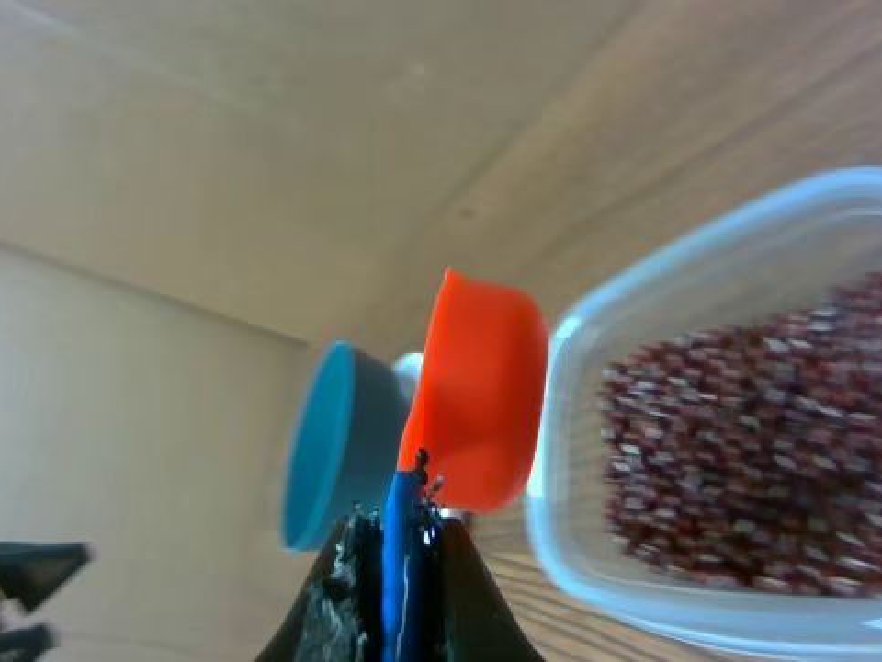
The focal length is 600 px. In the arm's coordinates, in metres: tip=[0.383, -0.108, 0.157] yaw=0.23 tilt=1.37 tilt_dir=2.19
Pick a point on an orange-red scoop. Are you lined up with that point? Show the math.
Orange-red scoop: at (484, 370)
Going straight down, the gripper lands at: (811, 628)
Error right in the image ≈ -0.006 m
Error up in the image ≈ 0.046 m
Image right, in the arm's axes = (cos(yaw), sin(yaw)) = (cos(0.23), sin(0.23)) = (0.974, 0.228)
Image up, in the arm's axes = (-sin(yaw), cos(yaw)) = (-0.228, 0.974)
Move = error right · image right + error up · image up = -0.006 · (0.974, 0.228) + 0.046 · (-0.228, 0.974) = (-0.016, 0.043) m
New position = tip + move = (0.383, -0.108) + (-0.016, 0.043) = (0.367, -0.065) m
Distance to move = √((-0.016)² + 0.043²) = 0.046 m
Lined up (within 0.02 m)? 0.046 ≥ 0.02, so no
